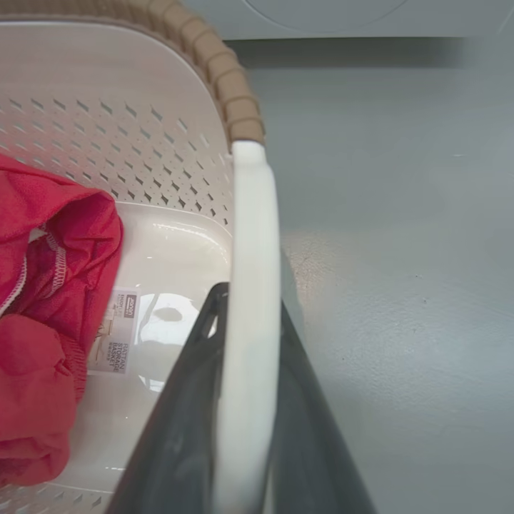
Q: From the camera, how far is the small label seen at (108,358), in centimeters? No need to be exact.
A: About 22 cm from the camera.
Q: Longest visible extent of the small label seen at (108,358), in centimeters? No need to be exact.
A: My estimate is 5 cm.
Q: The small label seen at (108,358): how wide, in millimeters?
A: I'd estimate 24 mm.
